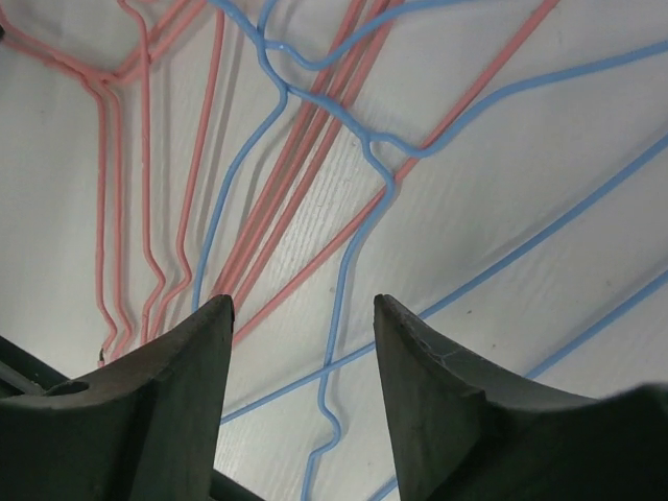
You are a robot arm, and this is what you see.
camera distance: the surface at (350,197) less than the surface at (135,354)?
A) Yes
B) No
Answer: B) No
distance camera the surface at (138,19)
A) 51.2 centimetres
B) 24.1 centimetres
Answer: B) 24.1 centimetres
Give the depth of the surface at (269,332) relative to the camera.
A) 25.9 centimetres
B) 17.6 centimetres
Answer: A) 25.9 centimetres
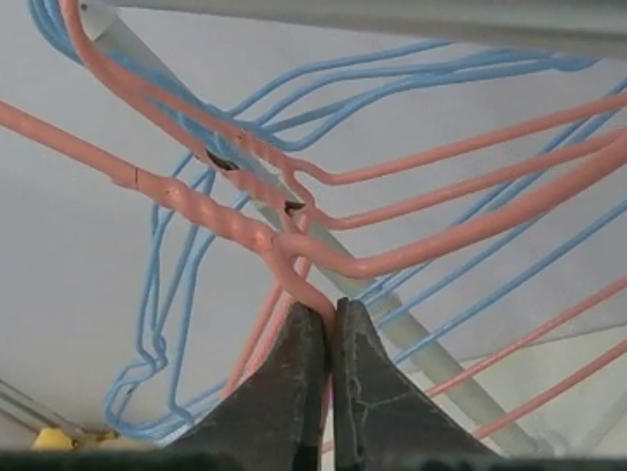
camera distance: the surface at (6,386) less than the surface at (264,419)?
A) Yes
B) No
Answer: B) No
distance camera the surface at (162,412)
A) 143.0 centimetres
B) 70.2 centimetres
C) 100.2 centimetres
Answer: C) 100.2 centimetres
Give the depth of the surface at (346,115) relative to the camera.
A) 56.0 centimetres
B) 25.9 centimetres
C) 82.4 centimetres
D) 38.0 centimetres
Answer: A) 56.0 centimetres
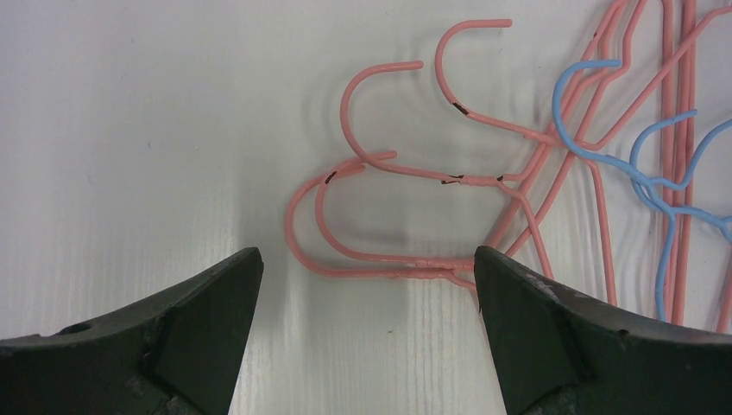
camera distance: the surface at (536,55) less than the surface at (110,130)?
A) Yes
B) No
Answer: B) No
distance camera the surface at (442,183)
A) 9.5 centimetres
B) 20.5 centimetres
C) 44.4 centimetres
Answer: B) 20.5 centimetres
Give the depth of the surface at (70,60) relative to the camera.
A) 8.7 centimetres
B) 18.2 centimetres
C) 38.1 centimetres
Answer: B) 18.2 centimetres
